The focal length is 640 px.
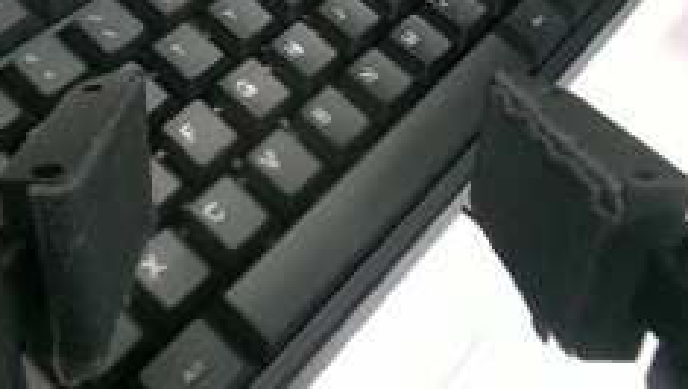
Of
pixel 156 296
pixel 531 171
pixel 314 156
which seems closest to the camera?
pixel 531 171

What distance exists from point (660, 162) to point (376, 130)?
0.085 meters

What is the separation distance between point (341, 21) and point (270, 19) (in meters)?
0.019

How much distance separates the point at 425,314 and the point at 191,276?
0.203 ft

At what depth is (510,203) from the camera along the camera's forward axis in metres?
0.105

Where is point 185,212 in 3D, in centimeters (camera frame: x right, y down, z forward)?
(-3.6, 0.4, 13.9)

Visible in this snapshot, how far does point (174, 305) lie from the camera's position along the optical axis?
12.9 cm

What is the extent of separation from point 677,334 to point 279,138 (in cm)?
9.5

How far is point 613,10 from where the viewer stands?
21.1 cm

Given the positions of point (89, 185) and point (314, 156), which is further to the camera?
point (314, 156)

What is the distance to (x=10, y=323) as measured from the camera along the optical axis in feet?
0.214

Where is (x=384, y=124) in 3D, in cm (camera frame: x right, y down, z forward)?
(1.0, -1.8, 16.7)

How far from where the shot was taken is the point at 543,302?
9.8cm

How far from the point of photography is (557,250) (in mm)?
94

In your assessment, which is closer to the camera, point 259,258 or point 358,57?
point 259,258

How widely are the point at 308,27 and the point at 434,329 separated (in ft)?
0.282

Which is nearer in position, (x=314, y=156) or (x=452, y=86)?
(x=314, y=156)

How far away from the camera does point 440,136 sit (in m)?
0.167

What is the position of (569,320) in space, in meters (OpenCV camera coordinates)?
(0.031, 0.017, 0.092)

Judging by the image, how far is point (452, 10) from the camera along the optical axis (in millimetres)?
184

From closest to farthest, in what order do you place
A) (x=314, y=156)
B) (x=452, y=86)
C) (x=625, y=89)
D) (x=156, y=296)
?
(x=156, y=296), (x=314, y=156), (x=452, y=86), (x=625, y=89)

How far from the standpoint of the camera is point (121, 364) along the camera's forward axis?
0.123 m

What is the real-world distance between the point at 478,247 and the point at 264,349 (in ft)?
0.230
